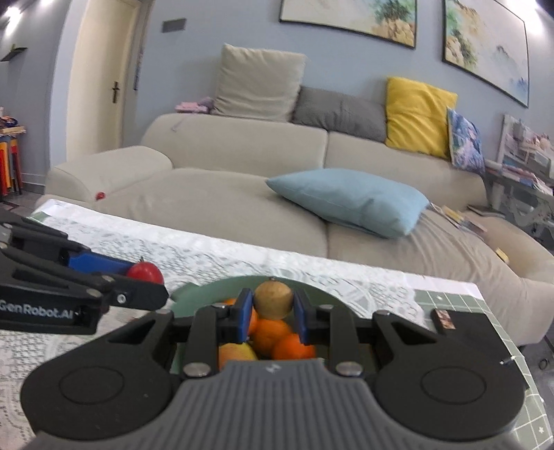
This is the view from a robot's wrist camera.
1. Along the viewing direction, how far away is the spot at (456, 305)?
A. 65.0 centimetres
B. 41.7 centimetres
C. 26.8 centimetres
B. 41.7 centimetres
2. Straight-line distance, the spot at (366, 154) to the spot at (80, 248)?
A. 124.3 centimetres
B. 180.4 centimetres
A. 124.3 centimetres
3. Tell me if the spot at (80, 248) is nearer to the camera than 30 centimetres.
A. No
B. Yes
B. Yes
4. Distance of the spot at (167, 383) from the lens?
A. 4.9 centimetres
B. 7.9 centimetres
A. 4.9 centimetres
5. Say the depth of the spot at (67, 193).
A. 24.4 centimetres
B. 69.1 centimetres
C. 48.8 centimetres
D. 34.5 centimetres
B. 69.1 centimetres
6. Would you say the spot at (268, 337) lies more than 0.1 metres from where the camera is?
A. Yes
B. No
A. Yes
